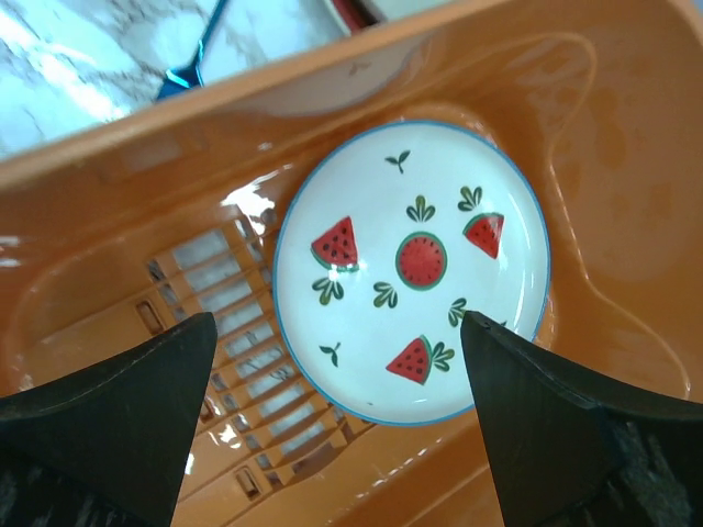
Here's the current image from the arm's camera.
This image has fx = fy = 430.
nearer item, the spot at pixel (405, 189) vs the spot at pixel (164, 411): the spot at pixel (164, 411)
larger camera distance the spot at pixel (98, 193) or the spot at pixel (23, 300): the spot at pixel (23, 300)
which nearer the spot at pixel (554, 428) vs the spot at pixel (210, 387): the spot at pixel (554, 428)
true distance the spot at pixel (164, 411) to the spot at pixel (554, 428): 9 centimeters
